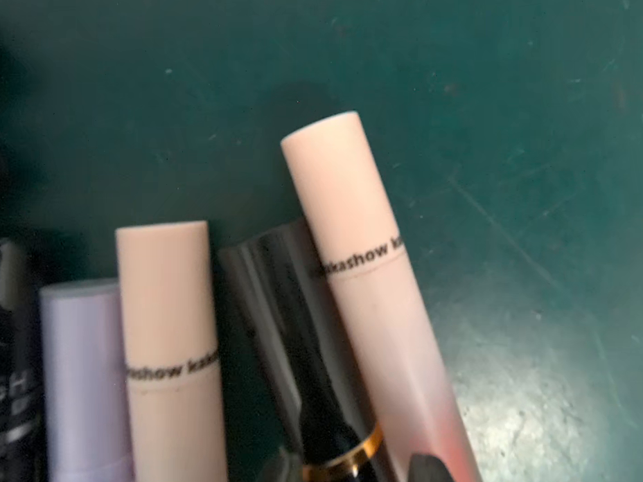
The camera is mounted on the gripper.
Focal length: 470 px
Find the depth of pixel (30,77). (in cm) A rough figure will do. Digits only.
11
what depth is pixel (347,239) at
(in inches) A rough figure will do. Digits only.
4
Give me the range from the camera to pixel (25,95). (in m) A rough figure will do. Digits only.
0.11
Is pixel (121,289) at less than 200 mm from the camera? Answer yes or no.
yes
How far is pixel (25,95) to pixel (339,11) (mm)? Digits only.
74
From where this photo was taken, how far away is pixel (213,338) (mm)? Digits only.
106
